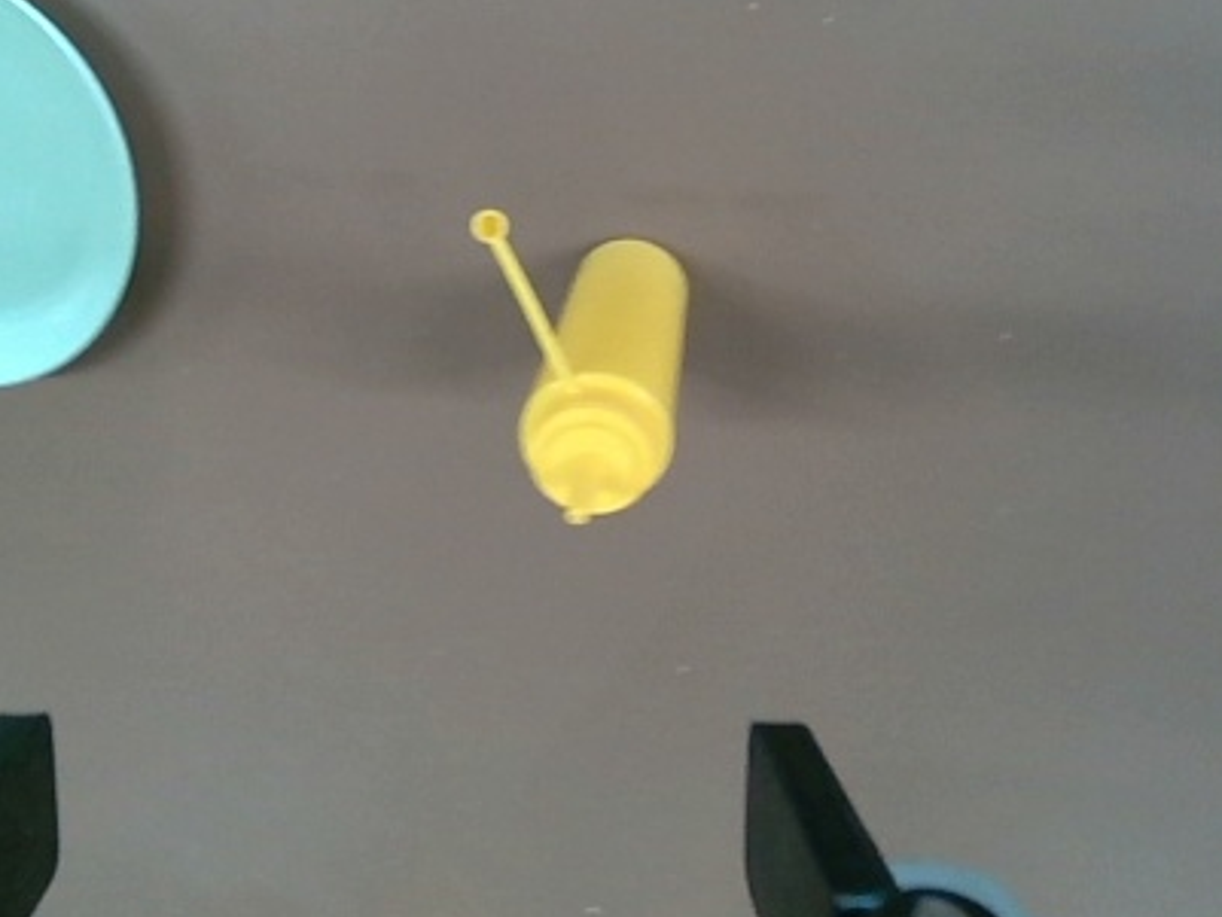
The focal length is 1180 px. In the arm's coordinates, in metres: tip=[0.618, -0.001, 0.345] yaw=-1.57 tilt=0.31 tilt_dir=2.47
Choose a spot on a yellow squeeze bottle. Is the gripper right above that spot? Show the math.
Yellow squeeze bottle: pixel (598, 418)
Spot straight below the gripper: (618, 173)
Gap right in the image: about 0.007 m
Gap up in the image: about -0.041 m
Image right, in the arm's axes = (cos(yaw), sin(yaw)) = (cos(-1.57), sin(-1.57)) = (0.001, -1.000)
Image up, in the arm's axes = (-sin(yaw), cos(yaw)) = (1.000, 0.001)
Move = gap right * image right + gap up * image up = 0.007 * (0.001, -1.000) + (-0.041) * (1.000, 0.001) = (-0.041, -0.007) m
Goal = tip + move = (0.618, -0.001) + (-0.041, -0.007) = (0.577, -0.008) m
Length of the move = sqrt((-0.041)^2 + (-0.007)^2) = 0.042 m
Lined up (within 0.02 m)? 0.042 >= 0.02, so no
